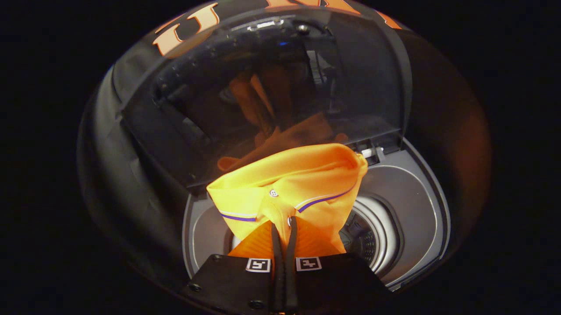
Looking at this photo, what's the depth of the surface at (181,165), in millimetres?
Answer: 540 mm
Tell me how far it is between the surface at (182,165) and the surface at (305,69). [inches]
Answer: 26.6 in
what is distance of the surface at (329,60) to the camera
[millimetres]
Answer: 295 mm
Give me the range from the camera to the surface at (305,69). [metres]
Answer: 0.323 m
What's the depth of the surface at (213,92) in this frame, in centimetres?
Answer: 35.6 cm
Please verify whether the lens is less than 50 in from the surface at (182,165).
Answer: yes
